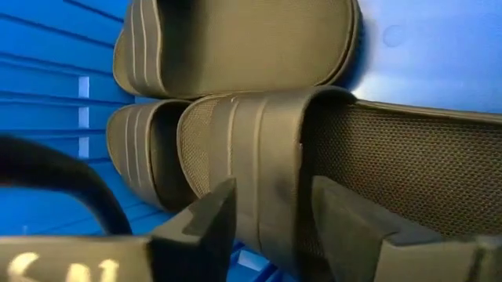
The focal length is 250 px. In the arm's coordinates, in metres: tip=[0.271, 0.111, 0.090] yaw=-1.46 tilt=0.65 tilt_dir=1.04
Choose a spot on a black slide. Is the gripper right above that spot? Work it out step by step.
Black slide: pixel (267, 164)
Spot straight below the gripper: (279, 186)
Offset right in the picture ≈ -0.006 m
Offset up in the picture ≈ 0.010 m
Picture right, in the arm's axes = (cos(yaw), sin(yaw)) = (cos(-1.46), sin(-1.46)) = (0.111, -0.994)
Picture up, in the arm's axes = (-sin(yaw), cos(yaw)) = (0.994, 0.111)
Move = offset right · picture right + offset up · picture up = -0.006 · (0.111, -0.994) + 0.010 · (0.994, 0.111) = (0.009, 0.007) m
Target = tip + move = (0.271, 0.111) + (0.009, 0.007) = (0.280, 0.118) m
Distance to move = √(0.009² + 0.007²) = 0.011 m
Lined up (within 0.02 m)? 0.011 < 0.02, so yes
